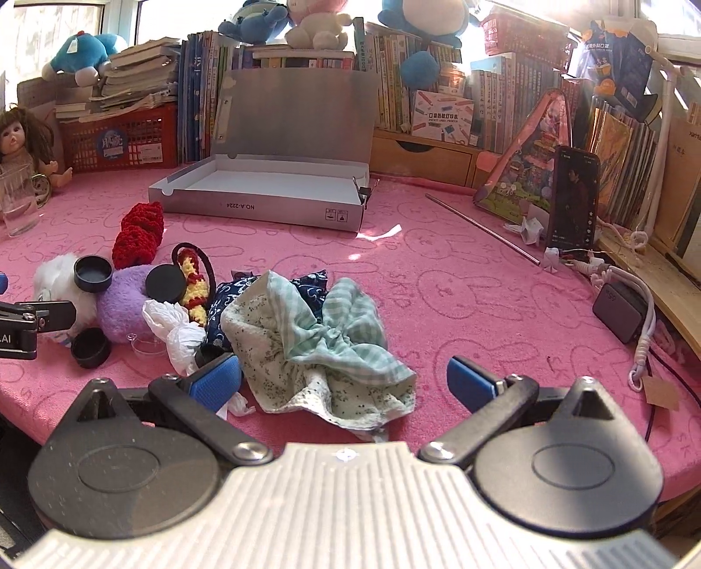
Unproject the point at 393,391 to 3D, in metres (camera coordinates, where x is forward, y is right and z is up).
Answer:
(0.182, 0.027, -0.066)

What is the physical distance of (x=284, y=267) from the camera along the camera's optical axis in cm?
31.3

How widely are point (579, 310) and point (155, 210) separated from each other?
481mm

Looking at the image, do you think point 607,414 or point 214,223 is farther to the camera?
point 214,223

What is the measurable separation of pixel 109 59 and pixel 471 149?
0.829m

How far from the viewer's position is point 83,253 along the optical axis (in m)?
0.296

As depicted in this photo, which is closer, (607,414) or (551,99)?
(607,414)

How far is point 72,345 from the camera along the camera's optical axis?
6.96 inches

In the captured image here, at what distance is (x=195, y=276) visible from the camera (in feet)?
0.776

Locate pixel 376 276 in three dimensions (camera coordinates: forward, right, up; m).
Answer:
(0.318, 0.028, 0.003)

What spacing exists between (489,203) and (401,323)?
365 mm

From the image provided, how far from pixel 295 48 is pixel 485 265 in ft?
1.852

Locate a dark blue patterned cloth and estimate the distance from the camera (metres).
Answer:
(221, 308), 0.214 metres

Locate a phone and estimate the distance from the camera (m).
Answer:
(574, 197), 0.387 m

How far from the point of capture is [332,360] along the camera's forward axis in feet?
0.533

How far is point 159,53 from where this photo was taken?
1.494 ft

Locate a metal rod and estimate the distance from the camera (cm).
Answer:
[483,228], 45.5 cm

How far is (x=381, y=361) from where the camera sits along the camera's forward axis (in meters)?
0.174

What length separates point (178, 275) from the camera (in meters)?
0.226

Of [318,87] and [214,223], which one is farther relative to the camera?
[318,87]
